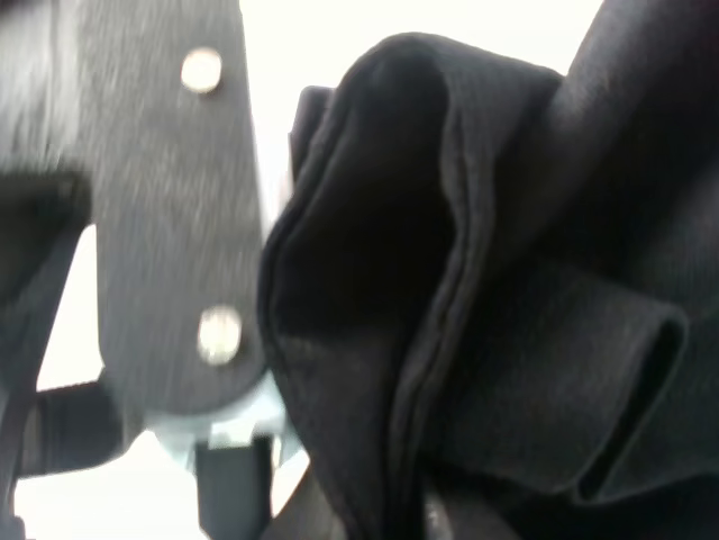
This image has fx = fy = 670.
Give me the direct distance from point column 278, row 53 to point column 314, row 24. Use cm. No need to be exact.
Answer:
2 cm.
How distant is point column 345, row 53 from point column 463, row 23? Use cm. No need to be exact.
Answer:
5 cm.
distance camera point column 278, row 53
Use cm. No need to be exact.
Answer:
32 cm.
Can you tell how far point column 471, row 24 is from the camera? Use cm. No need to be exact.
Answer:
30 cm.
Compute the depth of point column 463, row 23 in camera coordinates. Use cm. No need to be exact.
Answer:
30 cm.
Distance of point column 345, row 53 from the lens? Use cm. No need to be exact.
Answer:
31 cm.
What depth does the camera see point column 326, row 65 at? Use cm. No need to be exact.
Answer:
32 cm.
